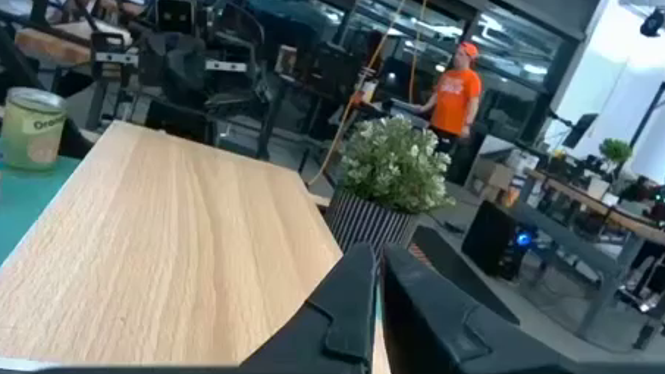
<question>Estimate the real-world distance between the point at <602, 251> and the point at <339, 74>. (Unit: meters) Digits only.</question>
<answer>2.16</answer>
<question>How far apart, point to point, are the point at <319, 239> and the point at <433, 12>? (Unit: meters) Digits only.</question>
<answer>4.35</answer>
<question>Tell me the distance from the viewpoint to the point at <602, 251>. (Unit: meters) Digits only.</question>
<answer>3.03</answer>
<question>From the camera, how far is the point at <31, 329>? (Unit: meters) Digits only.</question>
<answer>0.18</answer>
<question>Report the depth value at the point at <433, 13>. (Unit: meters) Digits only.</question>
<answer>4.30</answer>
